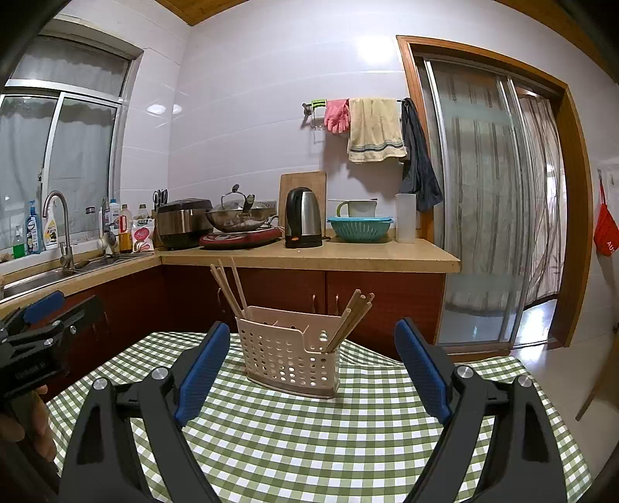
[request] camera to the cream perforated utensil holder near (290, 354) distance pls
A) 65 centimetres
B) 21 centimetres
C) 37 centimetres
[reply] C
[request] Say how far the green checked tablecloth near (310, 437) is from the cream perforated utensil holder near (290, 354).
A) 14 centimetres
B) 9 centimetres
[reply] A
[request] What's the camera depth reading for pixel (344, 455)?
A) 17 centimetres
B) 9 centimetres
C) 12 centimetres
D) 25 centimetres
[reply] D
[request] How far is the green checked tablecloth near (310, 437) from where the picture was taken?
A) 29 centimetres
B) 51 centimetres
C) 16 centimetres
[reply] A
